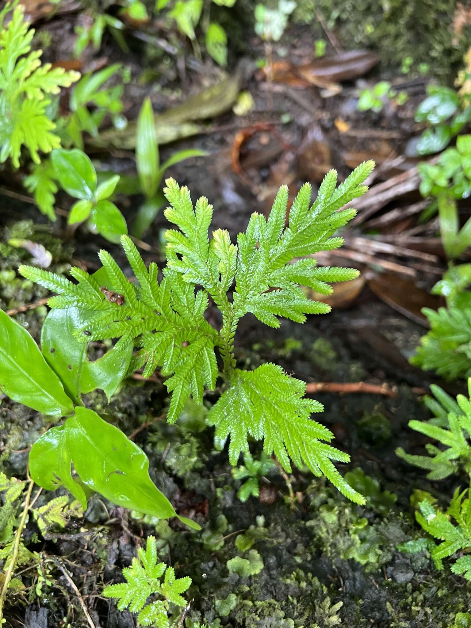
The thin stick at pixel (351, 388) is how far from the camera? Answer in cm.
22.6

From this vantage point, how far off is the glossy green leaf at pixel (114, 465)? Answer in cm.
14.7

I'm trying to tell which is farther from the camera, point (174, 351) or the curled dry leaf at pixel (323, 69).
curled dry leaf at pixel (323, 69)

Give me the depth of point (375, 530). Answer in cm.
16.7

